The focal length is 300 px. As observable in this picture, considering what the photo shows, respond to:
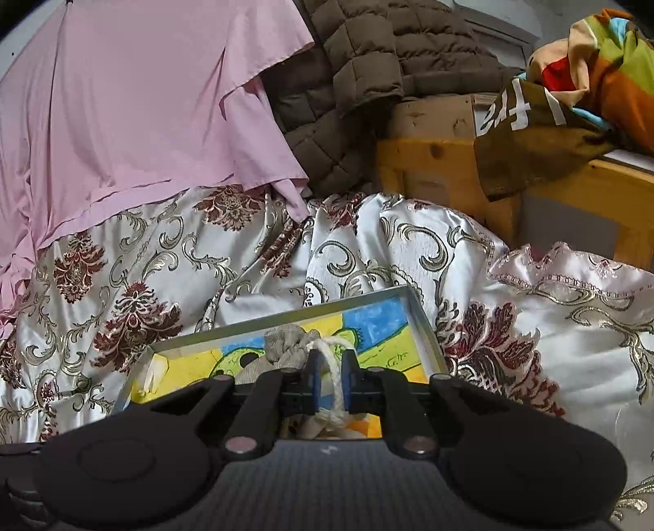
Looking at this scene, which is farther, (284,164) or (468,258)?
(284,164)

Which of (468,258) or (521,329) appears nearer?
(521,329)

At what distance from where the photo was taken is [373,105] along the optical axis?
44.4 cm

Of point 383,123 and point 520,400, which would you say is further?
point 383,123

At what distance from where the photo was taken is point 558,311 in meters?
0.187

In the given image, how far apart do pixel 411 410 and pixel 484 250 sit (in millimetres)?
276

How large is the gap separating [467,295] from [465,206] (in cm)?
18.8

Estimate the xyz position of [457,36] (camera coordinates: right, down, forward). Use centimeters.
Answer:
(29.2, -57.3, 48.2)

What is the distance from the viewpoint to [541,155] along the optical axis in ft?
0.777

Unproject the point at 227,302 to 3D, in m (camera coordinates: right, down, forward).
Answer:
(-0.152, 0.028, 0.427)

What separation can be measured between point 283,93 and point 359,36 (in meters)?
0.239

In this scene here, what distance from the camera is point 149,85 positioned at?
2.092 feet

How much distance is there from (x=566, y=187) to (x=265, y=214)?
1.583 feet

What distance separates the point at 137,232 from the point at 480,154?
0.603 m

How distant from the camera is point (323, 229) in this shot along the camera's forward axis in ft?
1.666

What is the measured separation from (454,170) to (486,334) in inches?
10.30

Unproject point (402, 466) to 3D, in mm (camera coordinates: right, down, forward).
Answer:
(14, 35, 49)

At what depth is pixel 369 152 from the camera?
1.830 feet

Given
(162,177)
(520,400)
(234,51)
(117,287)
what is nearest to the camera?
(520,400)

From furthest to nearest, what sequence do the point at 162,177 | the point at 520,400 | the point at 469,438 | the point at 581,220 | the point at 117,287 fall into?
the point at 162,177, the point at 117,287, the point at 581,220, the point at 520,400, the point at 469,438

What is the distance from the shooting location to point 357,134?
53.9 centimetres

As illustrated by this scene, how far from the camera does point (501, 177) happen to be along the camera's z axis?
0.986ft

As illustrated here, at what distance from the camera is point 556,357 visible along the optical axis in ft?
0.533
